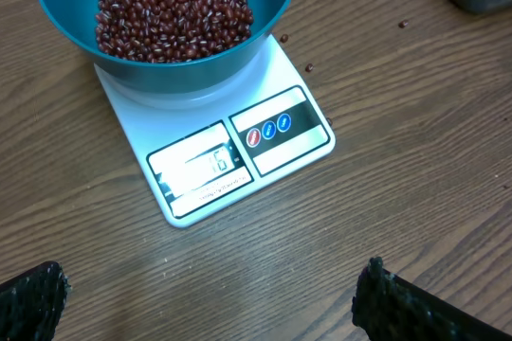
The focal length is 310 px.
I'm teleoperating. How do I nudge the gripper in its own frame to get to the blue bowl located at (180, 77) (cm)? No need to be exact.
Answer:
left: 2 centimetres, up: 4 centimetres and forward: 12 centimetres
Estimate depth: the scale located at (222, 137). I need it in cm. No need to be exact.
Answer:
~25 centimetres
